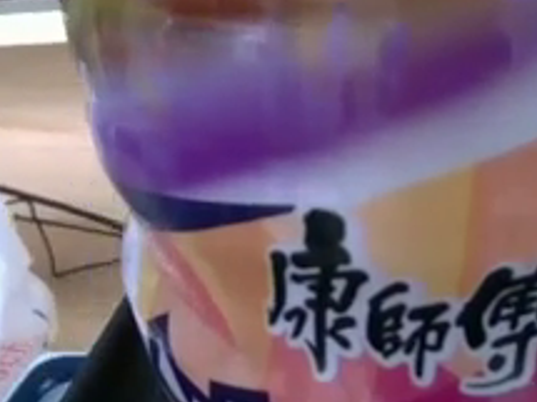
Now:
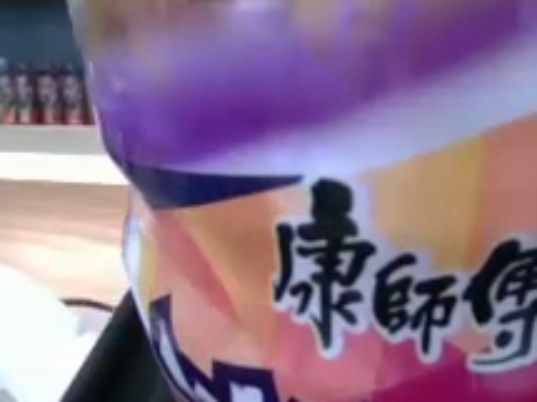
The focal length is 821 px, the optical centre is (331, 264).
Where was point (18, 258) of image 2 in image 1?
out of view
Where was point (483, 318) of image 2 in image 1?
moved
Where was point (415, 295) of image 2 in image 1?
moved
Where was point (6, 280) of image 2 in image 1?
out of view
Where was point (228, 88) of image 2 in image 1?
moved
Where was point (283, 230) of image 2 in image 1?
moved
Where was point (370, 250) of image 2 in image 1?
moved
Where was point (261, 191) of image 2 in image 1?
moved
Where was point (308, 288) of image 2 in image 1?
moved
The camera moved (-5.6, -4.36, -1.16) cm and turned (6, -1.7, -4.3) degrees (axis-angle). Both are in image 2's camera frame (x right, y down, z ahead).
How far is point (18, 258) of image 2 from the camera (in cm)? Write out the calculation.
Same point in image 1: out of view, so can't triangulate
Estimated depth ≈ 73.2 cm
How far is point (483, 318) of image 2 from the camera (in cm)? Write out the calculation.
Same point in image 1: it moved, so can't triangulate
Estimated depth ≈ 6.8 cm
